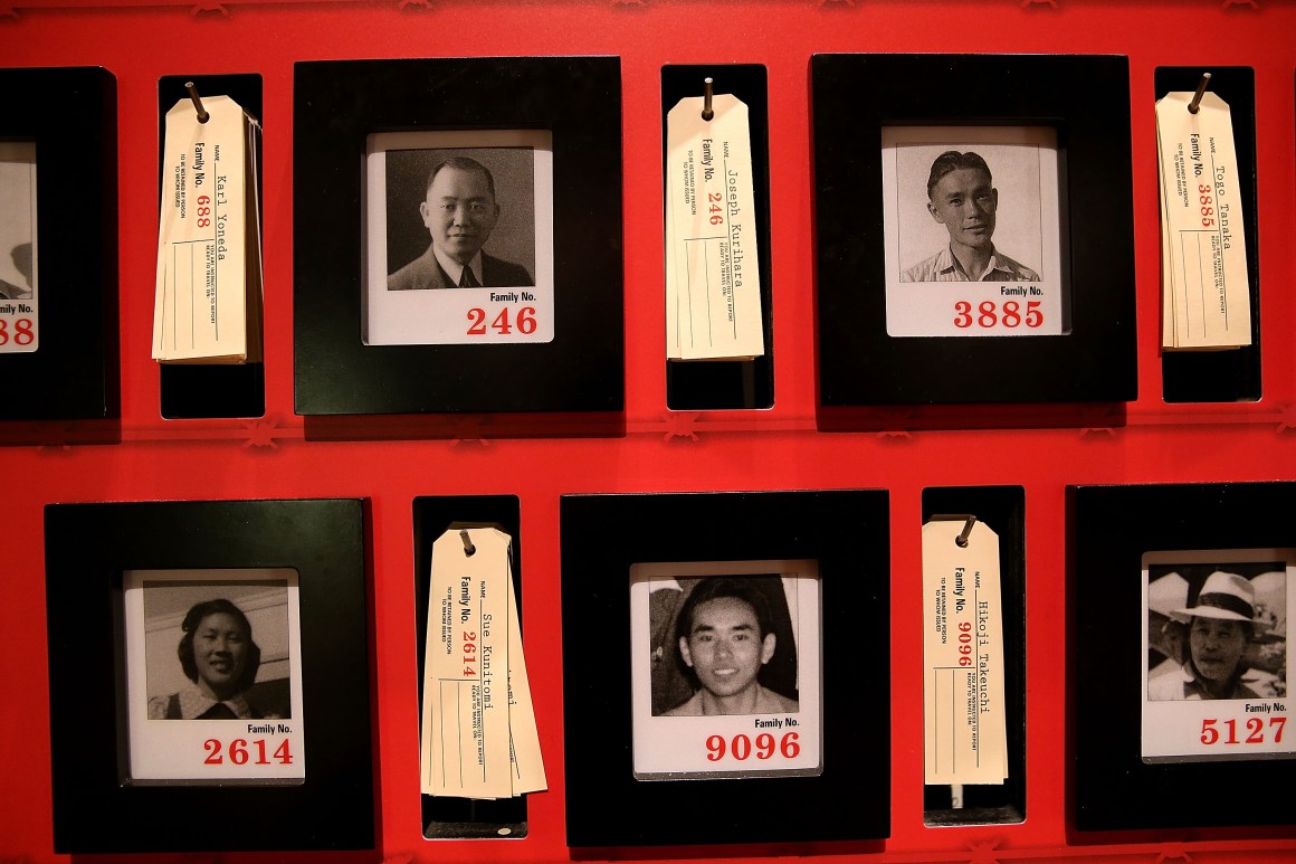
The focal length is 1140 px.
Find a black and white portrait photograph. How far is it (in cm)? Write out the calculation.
Pixel: (725, 668)
Edge pixels: (722, 775), (727, 562)
Size in the image = sqrt((727 - 722)^2 + (775 - 562)^2) = 213 px
Actual size: about 12.2 cm
Depth = focal length * actual size / size in the image = 1140 * 12.2 / 213 = 65.3 cm
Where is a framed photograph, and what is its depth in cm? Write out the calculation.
Pixel: (458, 236)
Edge pixels: (450, 59), (468, 412)
Size in the image = sqrt((468 - 450)^2 + (412 - 59)^2) = 353 px
Actual size: about 19.7 cm
Depth = focal length * actual size / size in the image = 1140 * 19.7 / 353 = 63.6 cm
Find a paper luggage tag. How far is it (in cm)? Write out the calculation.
Pixel: (477, 673)
Edge pixels: (467, 528), (483, 798)
Size in the image = sqrt((483 - 467)^2 + (798 - 528)^2) = 270 px
Actual size: about 15.4 cm
Depth = focal length * actual size / size in the image = 1140 * 15.4 / 270 = 65.0 cm
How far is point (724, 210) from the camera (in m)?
0.644
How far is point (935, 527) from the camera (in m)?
0.666
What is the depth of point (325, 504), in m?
0.642
